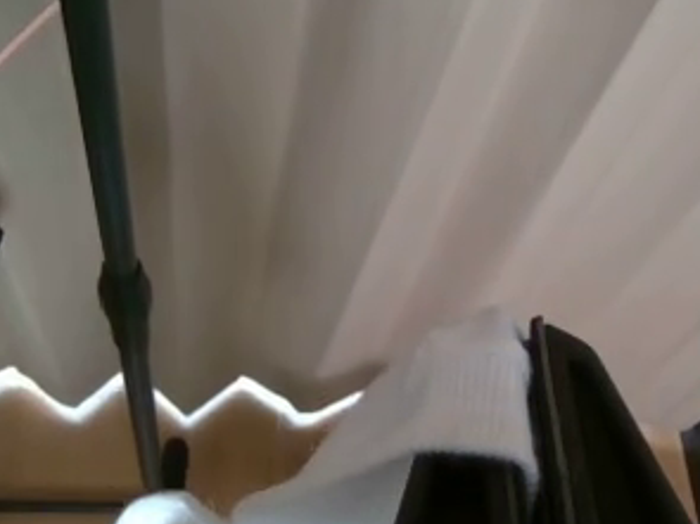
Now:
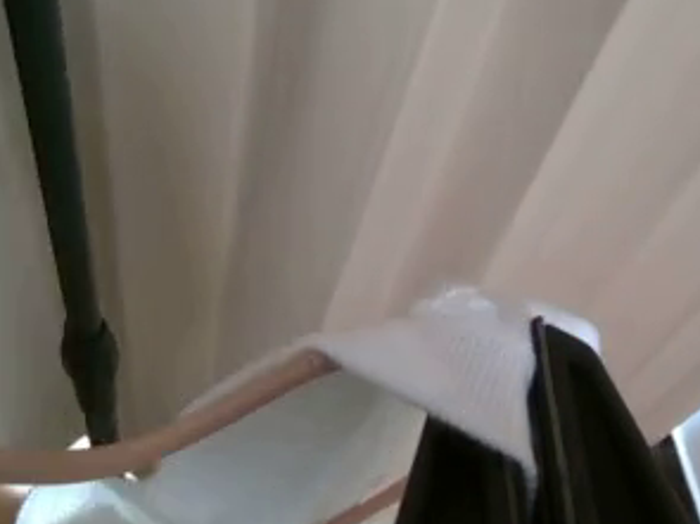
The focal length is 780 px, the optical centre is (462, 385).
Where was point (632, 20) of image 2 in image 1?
[685, 2]
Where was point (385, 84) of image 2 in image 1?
[433, 50]
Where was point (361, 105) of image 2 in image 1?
[409, 69]
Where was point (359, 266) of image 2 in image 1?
[398, 227]
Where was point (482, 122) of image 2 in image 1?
[528, 94]
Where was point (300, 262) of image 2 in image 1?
[341, 218]
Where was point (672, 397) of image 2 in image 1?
out of view
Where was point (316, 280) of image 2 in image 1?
[356, 238]
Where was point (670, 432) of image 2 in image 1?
out of view
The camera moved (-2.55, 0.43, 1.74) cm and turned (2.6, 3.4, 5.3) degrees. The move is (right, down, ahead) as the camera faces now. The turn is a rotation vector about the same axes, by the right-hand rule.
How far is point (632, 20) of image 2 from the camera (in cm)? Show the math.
Match in image 1: (685, 2)
Lens distortion: small
Without the rotation = (685, 2) rotated by (-2.6, -3.4, -5.3) degrees = (598, 34)
Shift in x = 598 - 632 = -34 px
Pixels from centre = 598 - 462 = 136 px
Depth = (focal length * move right - pixels from centre * move ahead) / shift = (780 * (-2.55) - 136 * 1.74) / (-34) = (-1989 - 236.64) / (-34) = -2225.64 / (-34) = 65.5 cm
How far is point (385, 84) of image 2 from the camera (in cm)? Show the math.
Match in image 1: (433, 50)
Lens distortion: small
Without the rotation = (433, 50) rotated by (-2.6, -3.4, -5.3) degrees = (359, 96)
Shift in x = 359 - 385 = -26 px
Pixels from centre = 359 - 462 = -103 px
Depth = (focal length * move right - pixels from centre * move ahead) / shift = (780 * (-2.55) - (-103) * 1.74) / (-26) = (-1989 - (-179.22)) / (-26) = -1809.78 / (-26) = 69.6 cm
